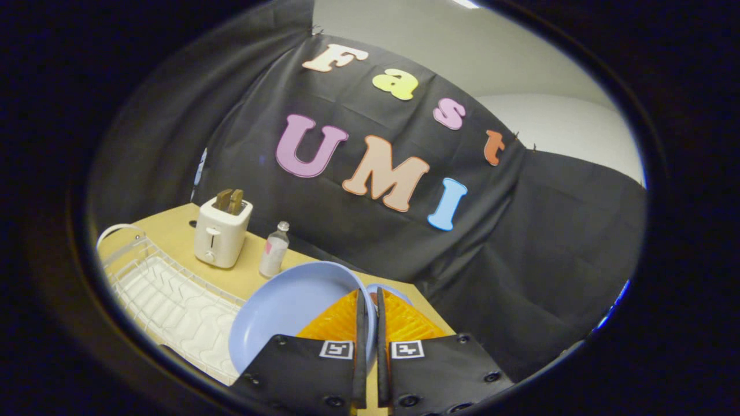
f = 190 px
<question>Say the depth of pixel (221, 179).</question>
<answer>67.7 cm</answer>
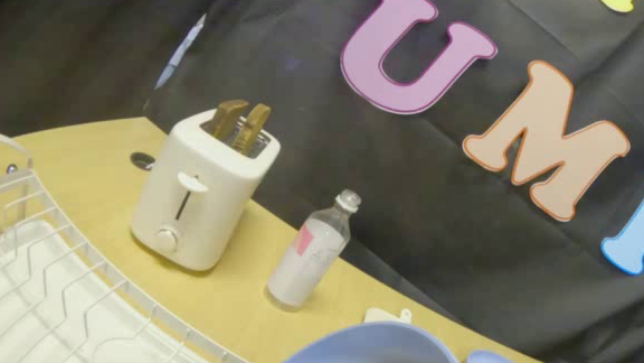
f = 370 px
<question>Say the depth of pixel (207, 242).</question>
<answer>43.3 cm</answer>
